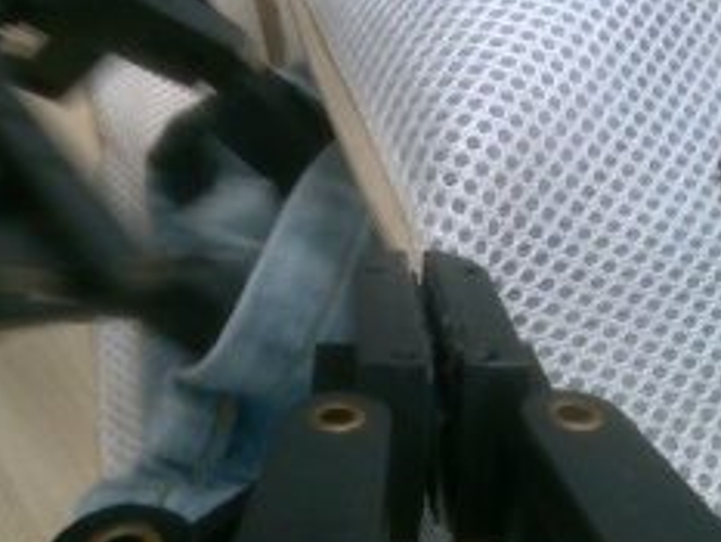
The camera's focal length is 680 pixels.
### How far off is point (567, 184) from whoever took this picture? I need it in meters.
0.155

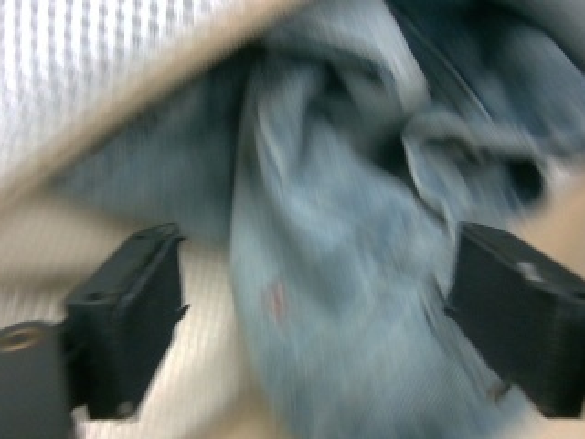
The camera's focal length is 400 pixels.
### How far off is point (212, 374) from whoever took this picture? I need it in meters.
0.151

